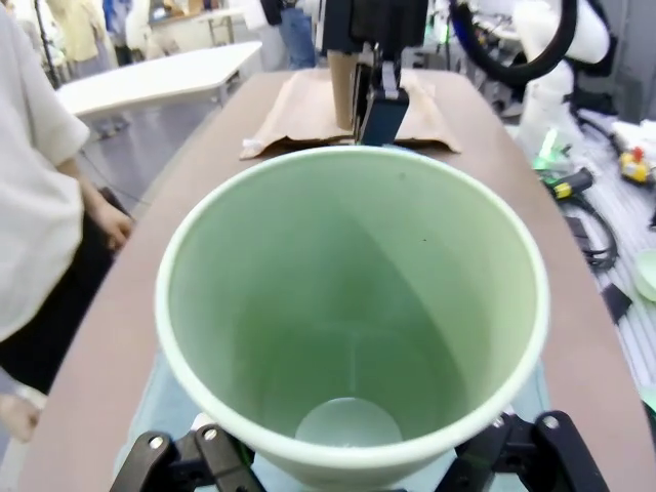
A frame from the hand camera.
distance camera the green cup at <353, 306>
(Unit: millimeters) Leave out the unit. 157
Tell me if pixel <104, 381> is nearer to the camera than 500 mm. yes
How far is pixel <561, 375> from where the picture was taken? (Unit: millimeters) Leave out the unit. 286
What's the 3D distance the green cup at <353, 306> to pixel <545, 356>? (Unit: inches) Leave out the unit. 10.0
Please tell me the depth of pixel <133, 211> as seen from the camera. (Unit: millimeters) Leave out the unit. 2070
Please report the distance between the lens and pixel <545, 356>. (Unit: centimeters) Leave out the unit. 30.3
